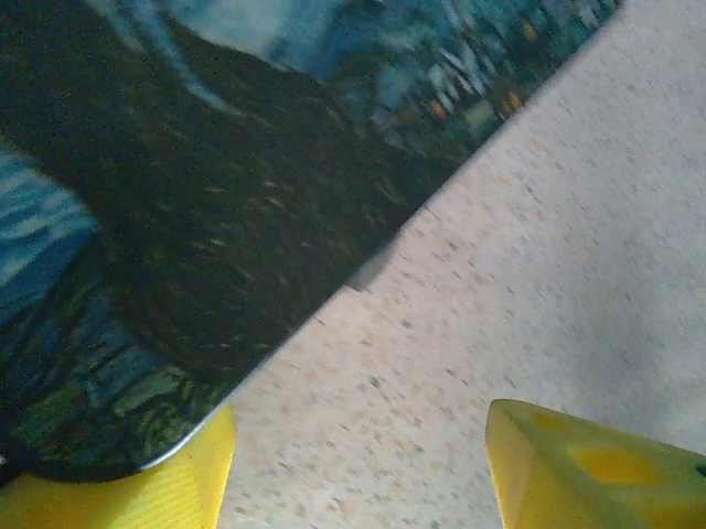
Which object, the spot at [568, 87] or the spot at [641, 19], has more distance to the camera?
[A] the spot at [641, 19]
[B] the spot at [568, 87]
A
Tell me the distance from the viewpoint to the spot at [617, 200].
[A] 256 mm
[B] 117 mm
A
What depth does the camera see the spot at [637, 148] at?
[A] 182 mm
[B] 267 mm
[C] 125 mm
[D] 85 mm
B
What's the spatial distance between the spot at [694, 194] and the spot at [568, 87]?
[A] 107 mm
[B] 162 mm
B
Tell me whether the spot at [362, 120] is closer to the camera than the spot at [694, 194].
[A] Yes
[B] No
A
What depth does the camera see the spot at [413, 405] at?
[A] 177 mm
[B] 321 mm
A
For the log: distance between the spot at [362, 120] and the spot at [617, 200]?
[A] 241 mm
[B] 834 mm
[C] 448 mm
A
